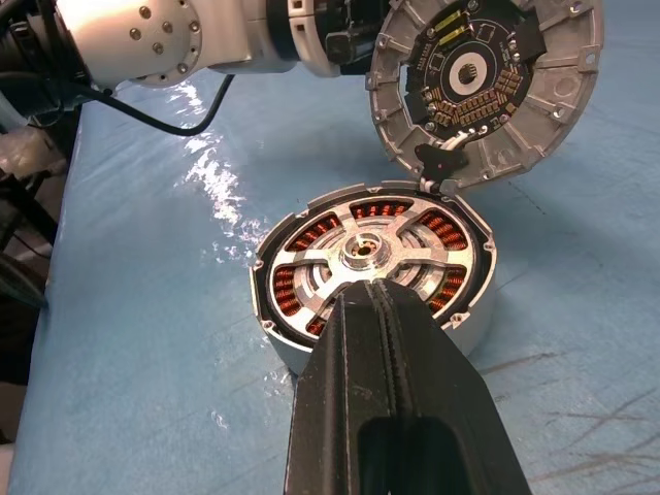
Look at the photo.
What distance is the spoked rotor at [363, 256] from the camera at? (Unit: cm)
15.6 centimetres
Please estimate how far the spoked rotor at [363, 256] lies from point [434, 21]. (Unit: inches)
4.0 inches
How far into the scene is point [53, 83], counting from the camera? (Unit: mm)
217 millimetres
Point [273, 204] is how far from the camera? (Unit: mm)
262 millimetres
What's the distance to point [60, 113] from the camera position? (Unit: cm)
23.1 centimetres
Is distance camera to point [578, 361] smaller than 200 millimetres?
Yes
